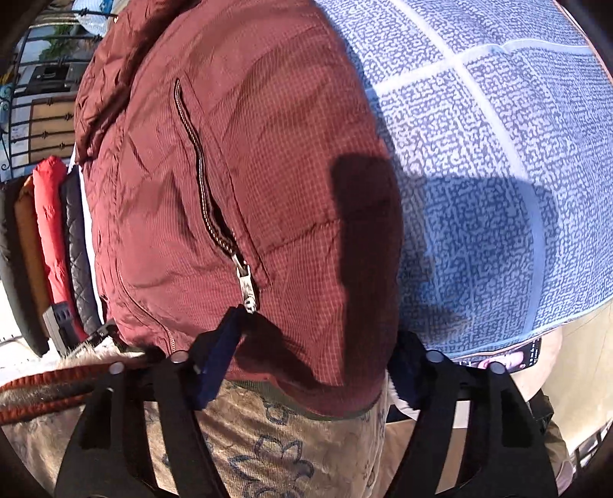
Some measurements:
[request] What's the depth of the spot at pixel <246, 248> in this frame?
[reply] Relative to the camera, the spot at pixel <246, 248> sits at a depth of 4.7 inches.
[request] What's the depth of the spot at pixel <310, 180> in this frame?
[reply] Relative to the camera, the spot at pixel <310, 180> sits at a depth of 3.5 inches.
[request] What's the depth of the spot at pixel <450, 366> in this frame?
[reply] Relative to the camera, the spot at pixel <450, 366> sits at a depth of 2.7 inches.
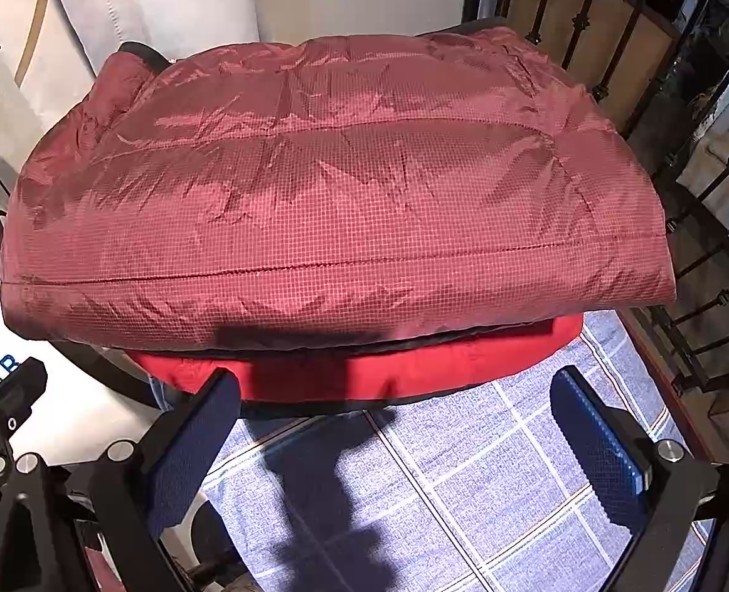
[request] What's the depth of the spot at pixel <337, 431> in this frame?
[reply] Relative to the camera, the spot at pixel <337, 431> sits at a depth of 19.6 inches.
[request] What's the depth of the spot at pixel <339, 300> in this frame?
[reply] Relative to the camera, the spot at pixel <339, 300> sits at a depth of 7.2 inches.
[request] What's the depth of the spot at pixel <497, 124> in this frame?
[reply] Relative to the camera, the spot at pixel <497, 124> sits at a depth of 8.2 inches.
